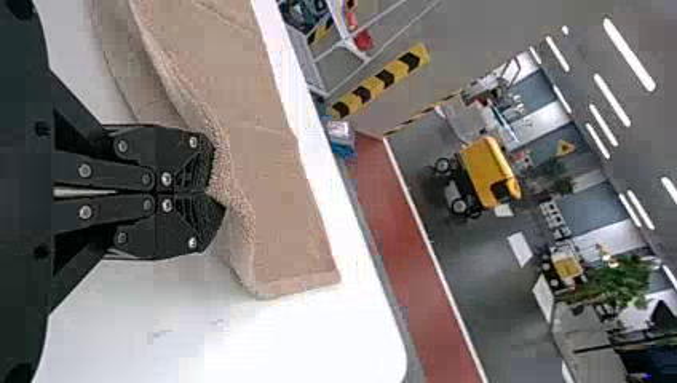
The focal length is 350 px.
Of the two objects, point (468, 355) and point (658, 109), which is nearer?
point (468, 355)

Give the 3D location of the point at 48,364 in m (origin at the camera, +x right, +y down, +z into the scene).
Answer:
(-0.169, 0.100, 0.197)

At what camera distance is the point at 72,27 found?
1.015 feet

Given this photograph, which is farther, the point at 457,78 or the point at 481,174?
the point at 481,174

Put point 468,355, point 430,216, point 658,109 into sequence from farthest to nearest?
point 658,109 → point 430,216 → point 468,355

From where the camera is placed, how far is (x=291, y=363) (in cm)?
32.4

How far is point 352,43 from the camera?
6.700 ft

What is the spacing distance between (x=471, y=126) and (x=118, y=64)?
6984 millimetres

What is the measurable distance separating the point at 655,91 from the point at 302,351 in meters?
6.646

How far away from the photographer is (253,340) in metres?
0.304

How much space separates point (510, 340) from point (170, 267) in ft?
13.713

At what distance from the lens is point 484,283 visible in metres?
3.811

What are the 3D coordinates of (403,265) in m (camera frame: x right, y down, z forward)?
(0.417, 0.532, 2.434)

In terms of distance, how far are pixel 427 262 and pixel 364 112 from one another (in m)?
1.290

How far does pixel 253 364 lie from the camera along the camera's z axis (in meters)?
0.293

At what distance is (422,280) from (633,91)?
583.1cm

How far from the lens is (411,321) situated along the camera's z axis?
2.164 meters

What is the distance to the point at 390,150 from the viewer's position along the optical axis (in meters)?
3.257

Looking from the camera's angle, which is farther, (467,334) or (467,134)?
(467,134)

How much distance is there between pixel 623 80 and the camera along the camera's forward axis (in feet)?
19.309

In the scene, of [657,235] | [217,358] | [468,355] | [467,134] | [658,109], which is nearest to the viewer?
[217,358]

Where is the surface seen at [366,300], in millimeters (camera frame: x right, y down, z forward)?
(30, 147, 459)

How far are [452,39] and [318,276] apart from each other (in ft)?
6.760
